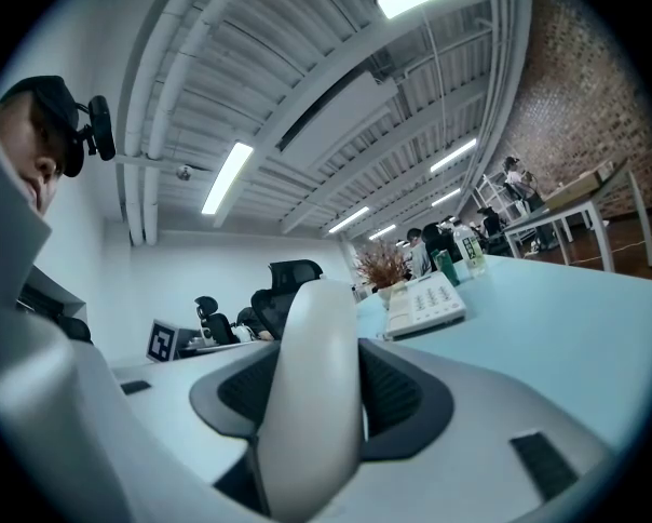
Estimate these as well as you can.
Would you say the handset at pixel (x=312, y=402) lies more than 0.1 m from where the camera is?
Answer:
no
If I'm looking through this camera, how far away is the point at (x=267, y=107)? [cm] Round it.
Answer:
approx. 143 cm
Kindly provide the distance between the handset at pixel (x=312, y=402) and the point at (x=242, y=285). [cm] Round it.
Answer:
approx. 316 cm
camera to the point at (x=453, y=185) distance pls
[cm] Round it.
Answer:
approx. 414 cm
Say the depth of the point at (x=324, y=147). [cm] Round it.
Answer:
approx. 192 cm
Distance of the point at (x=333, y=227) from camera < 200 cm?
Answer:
no
